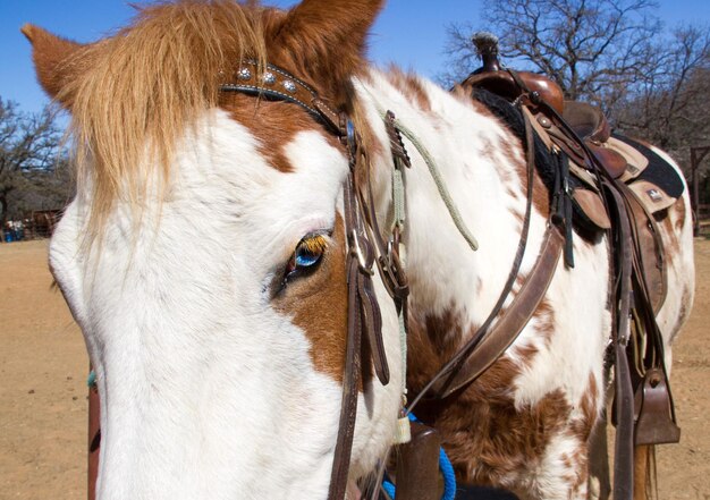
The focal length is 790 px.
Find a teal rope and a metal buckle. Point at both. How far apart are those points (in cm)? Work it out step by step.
Teal rope: at (439, 185), depth ≈ 115.3 cm
Metal buckle: at (360, 254), depth ≈ 94.6 cm
Offset across the image ≈ 15.3 cm
Depth offset = 115.3 − 94.6 = 20.7 cm
Distance = √(offset across the image² + depth offset²) = √(15.3² + 20.7²) = 25.7 cm
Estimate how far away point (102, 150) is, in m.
0.874
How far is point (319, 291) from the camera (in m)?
0.904
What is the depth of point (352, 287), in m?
0.932
